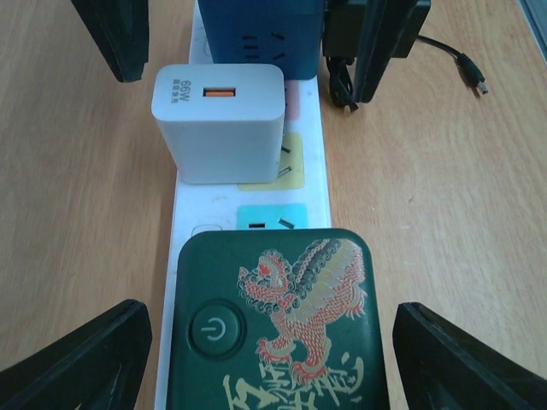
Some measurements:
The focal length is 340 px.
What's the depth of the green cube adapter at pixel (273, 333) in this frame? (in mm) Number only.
86
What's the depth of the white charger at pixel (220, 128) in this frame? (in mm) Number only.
127
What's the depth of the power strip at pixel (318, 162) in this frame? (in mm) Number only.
174
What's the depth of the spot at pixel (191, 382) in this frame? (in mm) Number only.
82
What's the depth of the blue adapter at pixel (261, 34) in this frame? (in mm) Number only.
160
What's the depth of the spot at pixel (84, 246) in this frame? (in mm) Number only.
191
